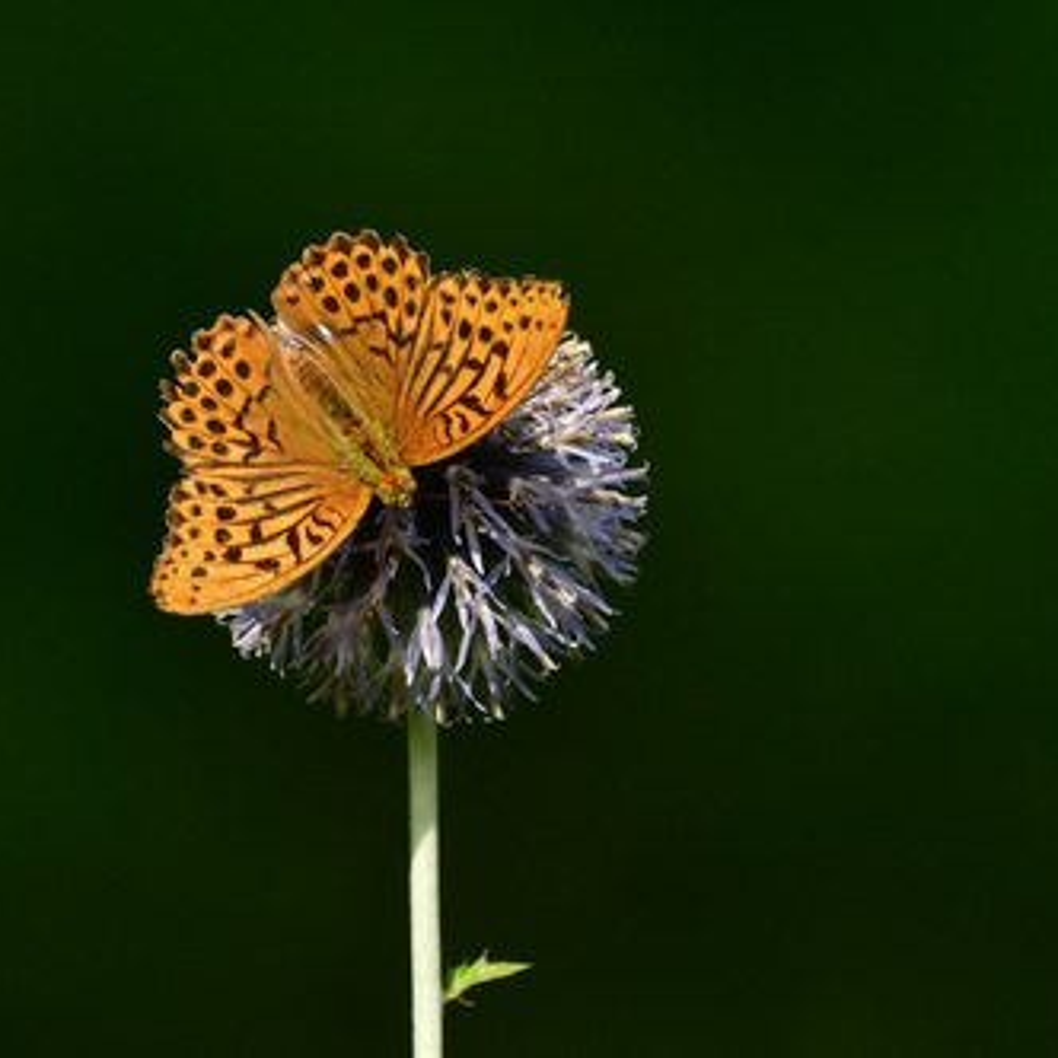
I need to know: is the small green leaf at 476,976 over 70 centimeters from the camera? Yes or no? No.
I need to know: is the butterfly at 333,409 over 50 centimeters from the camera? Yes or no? No.
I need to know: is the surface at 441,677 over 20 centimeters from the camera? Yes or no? Yes.
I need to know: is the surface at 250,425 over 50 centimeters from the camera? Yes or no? No.
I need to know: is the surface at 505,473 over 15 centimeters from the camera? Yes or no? Yes.
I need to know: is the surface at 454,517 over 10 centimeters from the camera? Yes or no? Yes.
